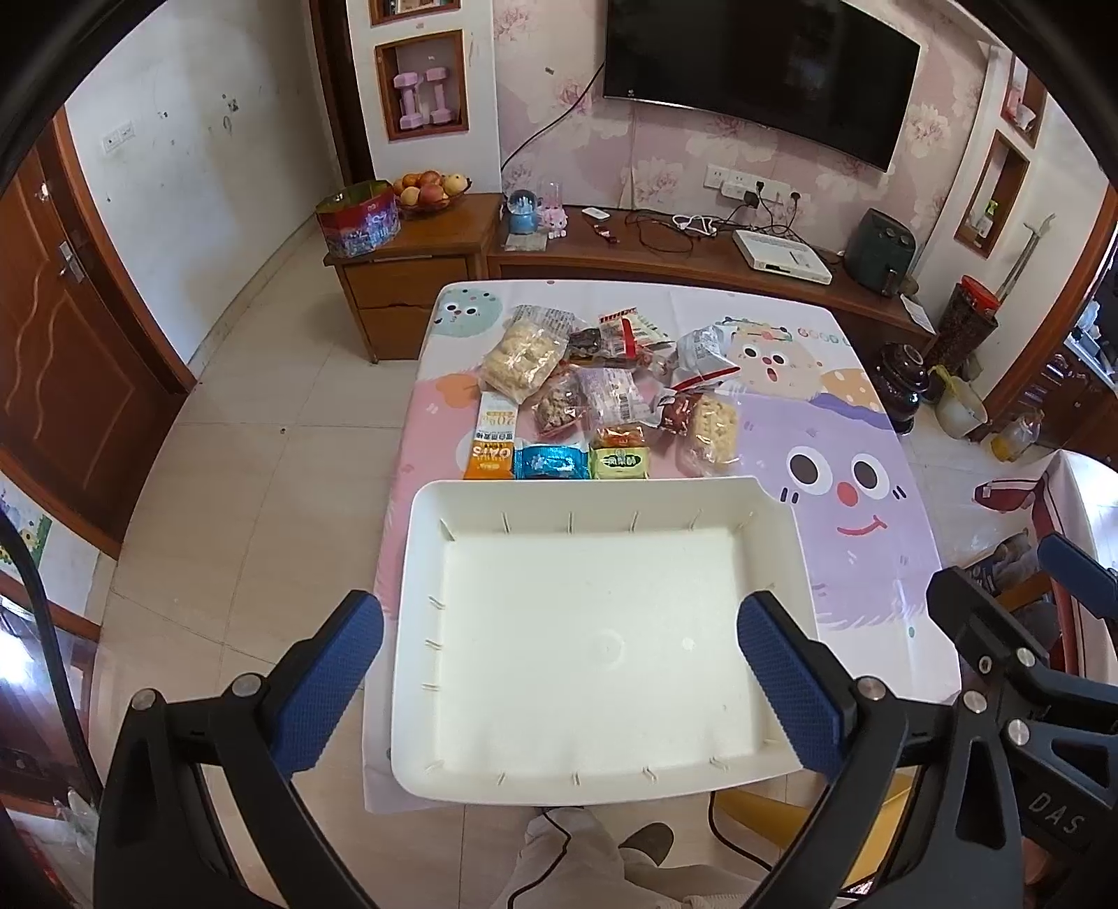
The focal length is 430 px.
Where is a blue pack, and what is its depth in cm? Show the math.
Position in the image: (550, 462)
Edges: (513, 461), (587, 461)
Size in the image = 587 − 513 = 74 px
Real size ≈ 7.4 cm
Depth = focal length × real size / size in the image = 430 × 7.4 / 74 = 43.0 cm
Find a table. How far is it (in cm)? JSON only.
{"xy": [860, 560], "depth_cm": 38.2}
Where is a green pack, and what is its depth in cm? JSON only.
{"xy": [619, 463], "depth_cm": 42.7}
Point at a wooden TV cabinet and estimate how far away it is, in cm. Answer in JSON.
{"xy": [629, 252], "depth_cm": 119.7}
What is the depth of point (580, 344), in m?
0.481
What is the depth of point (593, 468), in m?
0.429
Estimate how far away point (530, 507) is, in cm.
36.9
